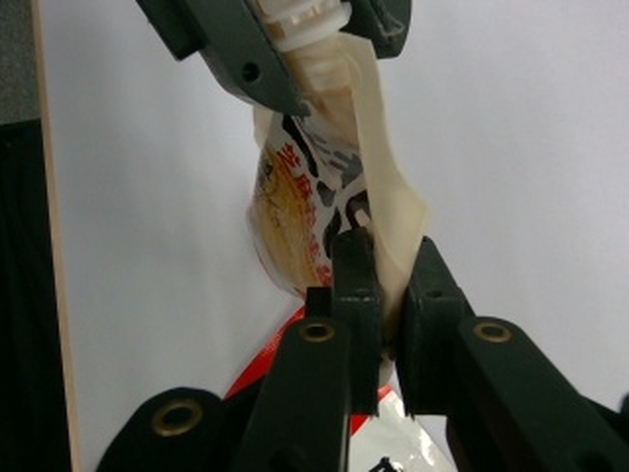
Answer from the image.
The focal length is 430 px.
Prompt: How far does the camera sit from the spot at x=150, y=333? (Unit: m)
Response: 0.23 m

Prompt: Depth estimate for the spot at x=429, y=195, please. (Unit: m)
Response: 0.26 m

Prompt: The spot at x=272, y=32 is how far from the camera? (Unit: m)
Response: 0.07 m

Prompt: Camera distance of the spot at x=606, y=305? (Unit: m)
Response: 0.26 m

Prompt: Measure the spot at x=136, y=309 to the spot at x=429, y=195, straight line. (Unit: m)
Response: 0.18 m

